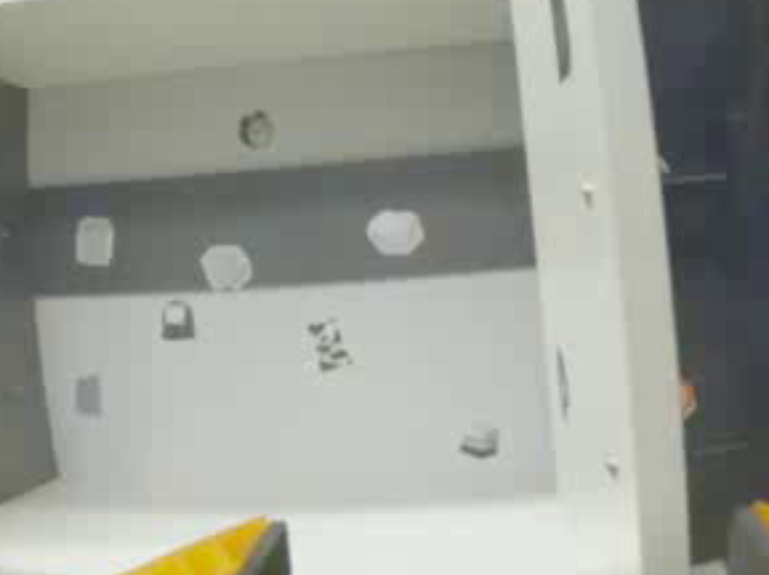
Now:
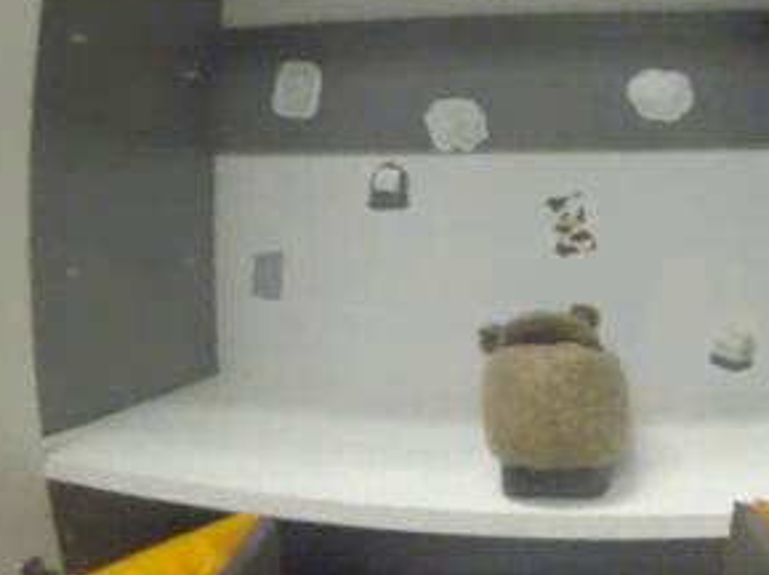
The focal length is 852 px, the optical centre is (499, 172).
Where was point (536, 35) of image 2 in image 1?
[288, 186]
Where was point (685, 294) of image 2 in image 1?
[432, 396]
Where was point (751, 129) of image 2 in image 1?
[473, 256]
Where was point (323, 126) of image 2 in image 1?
[119, 271]
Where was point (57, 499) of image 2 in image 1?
out of view
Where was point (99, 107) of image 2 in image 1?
out of view
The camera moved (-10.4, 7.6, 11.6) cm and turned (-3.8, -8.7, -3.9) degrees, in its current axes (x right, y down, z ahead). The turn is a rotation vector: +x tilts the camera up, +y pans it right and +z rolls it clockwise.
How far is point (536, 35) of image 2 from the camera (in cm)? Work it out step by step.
Match in image 1: (288, 186)
Lens distortion: too large to triangulate
Estimated depth ~ 67.4 cm
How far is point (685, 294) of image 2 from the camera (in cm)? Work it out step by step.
Match in image 1: (432, 396)
Lens distortion: too large to triangulate
Estimated depth ~ 64.1 cm
